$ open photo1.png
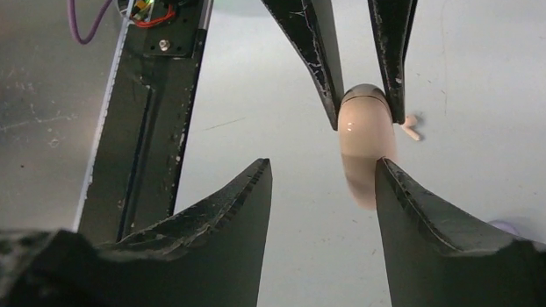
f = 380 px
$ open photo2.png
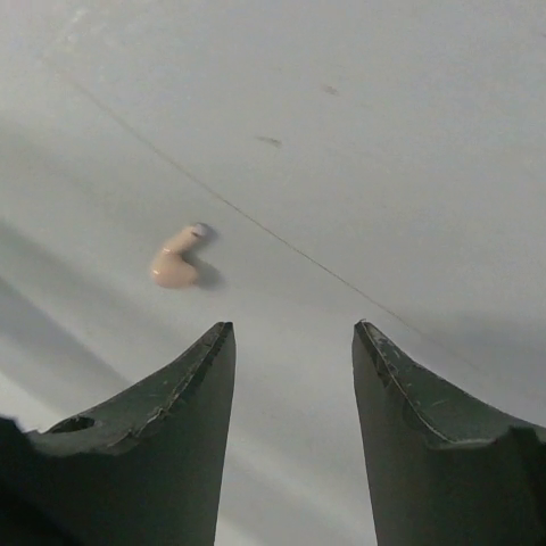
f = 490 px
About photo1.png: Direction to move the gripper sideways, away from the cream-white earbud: left.
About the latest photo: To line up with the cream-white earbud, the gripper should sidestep left.
